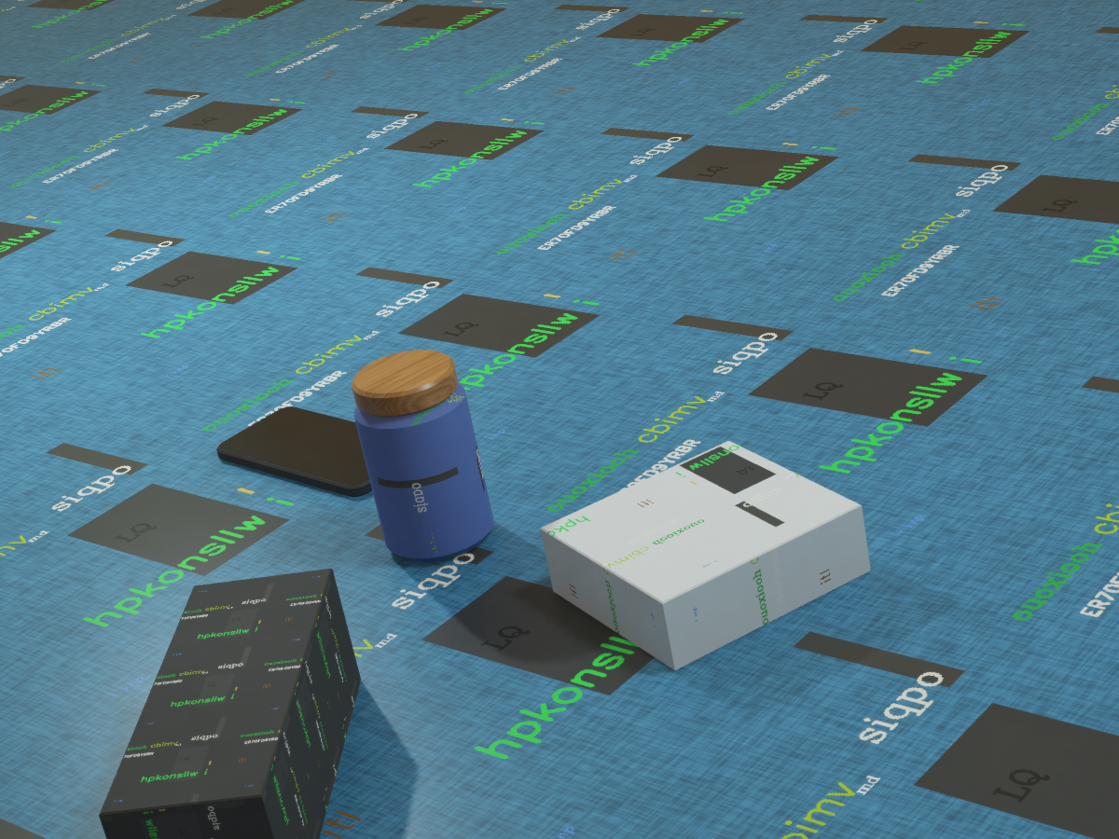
Q: The jar located at <421, 456> and the point at <290, 763>: which is further from the camera? Use a full sentence.
A: Between the jar located at <421, 456> and the point at <290, 763>, the more distant from the lens is the jar located at <421, 456>.
Q: nearer the camera? the phone located at <303, 450> or the box located at <705, 552>
Use a full sentence.
A: In the comparison between the phone located at <303, 450> and the box located at <705, 552>, the closer to the camera is the box.
Q: Please report how much more distance separates the camera from the point at <382, 394> than from the point at <203, 728>. (Unit: cm) Use a full sentence.
A: Along the optical axis, the point at <382, 394> is offset behind the point at <203, 728> by 20.7 centimetres.
Q: How far do you reckon the box located at <705, 552> is from the jar located at <421, 456> (cm)? Use a full sentence.
A: As the crow flies, the box located at <705, 552> to the jar located at <421, 456> is 18.7 centimetres.
Q: depth from camera for the point at <692, 511>
(Unit: cm) Use a full sentence.
A: From the lens, the point at <692, 511> is about 119.5 centimetres away.
